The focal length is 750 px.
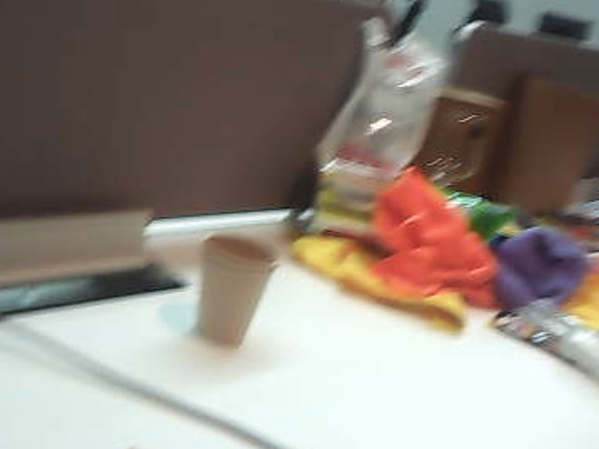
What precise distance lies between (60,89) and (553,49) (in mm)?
1002

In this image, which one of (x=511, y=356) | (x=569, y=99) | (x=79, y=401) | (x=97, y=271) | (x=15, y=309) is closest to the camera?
(x=79, y=401)

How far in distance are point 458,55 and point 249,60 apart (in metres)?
0.48

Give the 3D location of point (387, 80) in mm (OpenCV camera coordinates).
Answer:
(121, -198, 1058)

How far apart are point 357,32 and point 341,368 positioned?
0.48m

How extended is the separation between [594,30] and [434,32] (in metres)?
0.85

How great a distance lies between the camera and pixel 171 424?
2.020 feet

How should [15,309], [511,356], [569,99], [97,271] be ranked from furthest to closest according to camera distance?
[569,99] → [511,356] → [97,271] → [15,309]

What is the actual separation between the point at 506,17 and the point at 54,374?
3659 millimetres

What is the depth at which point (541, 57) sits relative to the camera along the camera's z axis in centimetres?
142.4

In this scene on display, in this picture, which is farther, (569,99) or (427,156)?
(569,99)

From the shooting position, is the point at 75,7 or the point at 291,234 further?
the point at 291,234

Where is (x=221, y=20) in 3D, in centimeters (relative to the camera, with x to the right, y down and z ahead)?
(-8.9, -23.2, 85.6)

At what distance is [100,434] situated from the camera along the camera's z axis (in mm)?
579

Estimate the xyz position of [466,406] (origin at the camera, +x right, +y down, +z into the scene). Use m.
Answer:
(0.166, 0.182, 0.780)

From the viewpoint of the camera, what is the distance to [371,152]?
105.2 centimetres

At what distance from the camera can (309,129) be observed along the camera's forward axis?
1.06 meters

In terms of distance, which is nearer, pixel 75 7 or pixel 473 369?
pixel 75 7

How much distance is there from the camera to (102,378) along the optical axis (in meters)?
0.65

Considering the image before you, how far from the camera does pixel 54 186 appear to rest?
80.6 cm

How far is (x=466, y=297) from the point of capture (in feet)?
3.37

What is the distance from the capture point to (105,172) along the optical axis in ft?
2.78

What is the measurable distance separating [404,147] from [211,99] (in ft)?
1.01
